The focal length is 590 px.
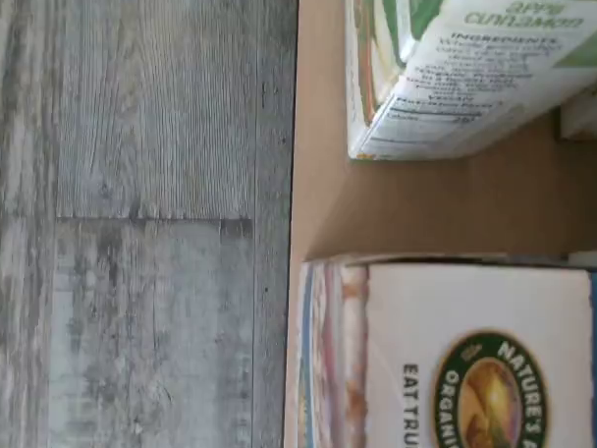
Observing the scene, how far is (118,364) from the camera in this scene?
389 millimetres

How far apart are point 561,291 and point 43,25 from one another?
1.320 feet

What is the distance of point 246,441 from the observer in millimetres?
384

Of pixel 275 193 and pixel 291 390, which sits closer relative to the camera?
pixel 291 390

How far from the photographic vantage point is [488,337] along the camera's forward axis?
11.0 cm

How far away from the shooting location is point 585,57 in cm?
15.3

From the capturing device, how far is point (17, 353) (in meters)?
0.391

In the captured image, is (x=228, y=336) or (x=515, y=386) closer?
(x=515, y=386)

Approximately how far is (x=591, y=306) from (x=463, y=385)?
0.093 feet

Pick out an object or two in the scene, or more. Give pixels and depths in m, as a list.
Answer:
- tan board [317, 174]: 0.317 m
- round green logo [470, 361]: 0.109 m
- green carton [452, 76]: 0.169 m

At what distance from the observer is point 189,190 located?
0.398 meters

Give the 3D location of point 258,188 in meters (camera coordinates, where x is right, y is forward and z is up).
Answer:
(-0.027, 0.397, 0.024)

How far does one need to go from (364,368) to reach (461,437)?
0.070 feet

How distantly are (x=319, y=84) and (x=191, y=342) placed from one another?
0.611 ft

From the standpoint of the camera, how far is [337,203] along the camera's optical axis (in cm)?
31.4

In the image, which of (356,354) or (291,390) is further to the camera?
(291,390)

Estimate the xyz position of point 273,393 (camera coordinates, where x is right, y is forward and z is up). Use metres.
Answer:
(-0.016, 0.386, -0.111)

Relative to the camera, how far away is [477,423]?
0.108 metres
